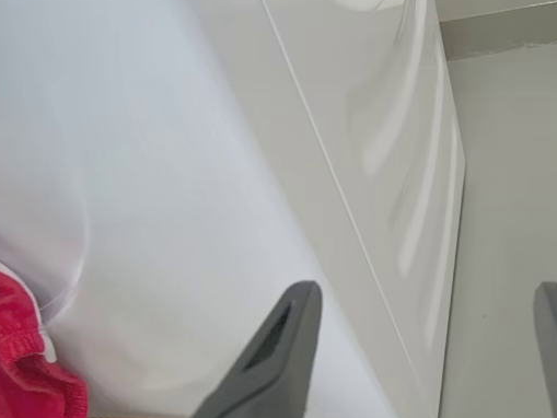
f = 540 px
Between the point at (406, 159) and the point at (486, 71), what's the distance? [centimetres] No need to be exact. 63 centimetres
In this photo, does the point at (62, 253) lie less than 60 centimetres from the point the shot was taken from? yes
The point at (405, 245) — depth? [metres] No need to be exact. 0.42 metres
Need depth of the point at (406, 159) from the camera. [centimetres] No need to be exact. 45 centimetres
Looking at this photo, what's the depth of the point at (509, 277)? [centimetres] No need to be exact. 59 centimetres
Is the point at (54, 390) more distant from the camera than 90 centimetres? no
